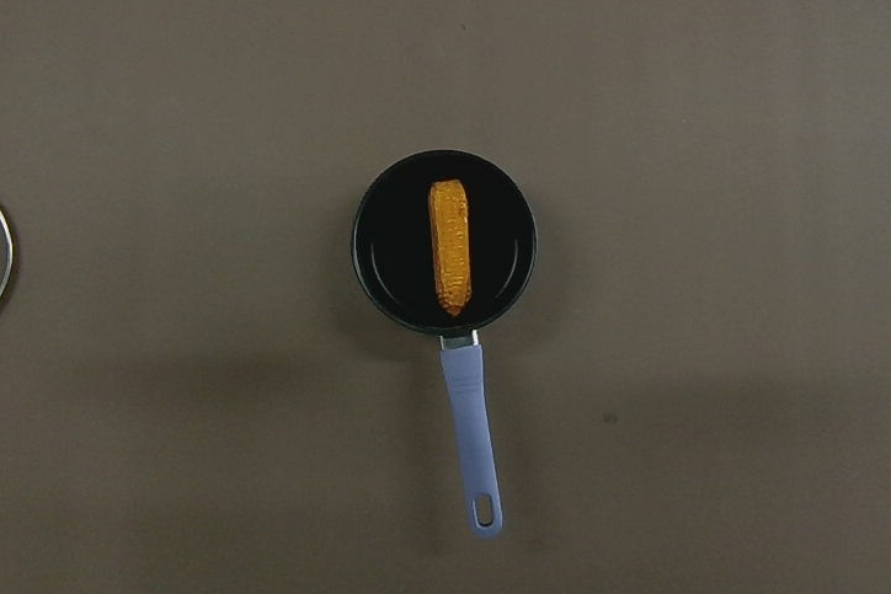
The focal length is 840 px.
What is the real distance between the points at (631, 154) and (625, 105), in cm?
5.3
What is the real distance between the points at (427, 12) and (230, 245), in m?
0.320
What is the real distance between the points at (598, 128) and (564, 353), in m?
0.237
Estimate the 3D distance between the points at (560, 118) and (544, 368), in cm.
25.9
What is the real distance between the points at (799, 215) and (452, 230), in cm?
36.7
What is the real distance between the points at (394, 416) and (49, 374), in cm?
34.7
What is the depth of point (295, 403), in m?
0.849
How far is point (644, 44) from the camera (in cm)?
90.1
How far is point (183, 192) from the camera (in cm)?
88.0
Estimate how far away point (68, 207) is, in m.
0.862
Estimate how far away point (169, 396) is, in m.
0.848
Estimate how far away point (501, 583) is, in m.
0.826
